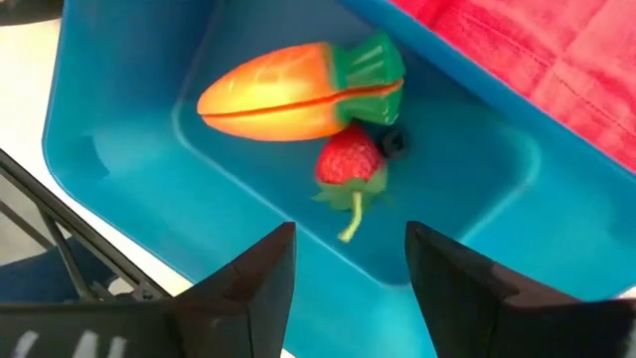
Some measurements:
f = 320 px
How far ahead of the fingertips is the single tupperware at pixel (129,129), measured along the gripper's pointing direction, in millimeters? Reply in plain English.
Looking down the gripper's axis, the fingertips are behind the single tupperware at pixel (129,129) by 61 mm.

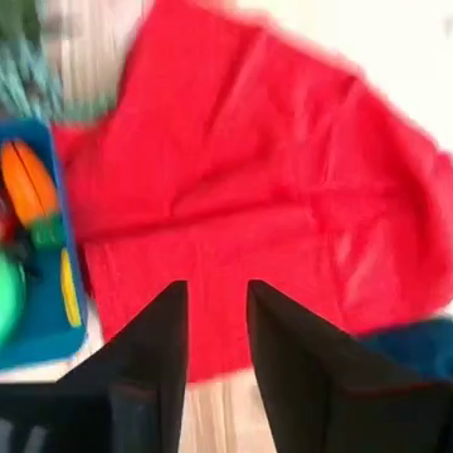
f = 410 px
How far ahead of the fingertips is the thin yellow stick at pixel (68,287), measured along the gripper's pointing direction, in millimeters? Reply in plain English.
Looking down the gripper's axis, the fingertips are behind the thin yellow stick at pixel (68,287) by 193 mm.

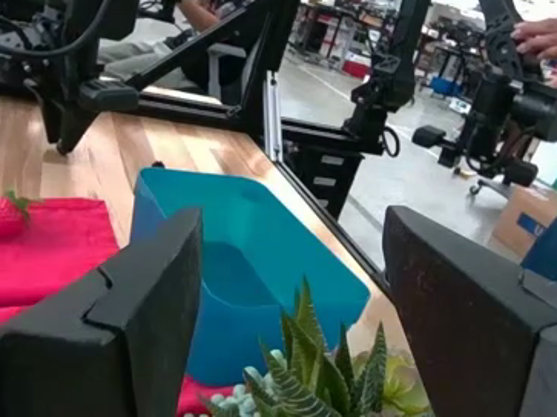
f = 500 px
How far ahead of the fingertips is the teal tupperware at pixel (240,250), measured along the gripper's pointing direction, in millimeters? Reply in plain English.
Looking down the gripper's axis, the fingertips are behind the teal tupperware at pixel (240,250) by 324 mm.

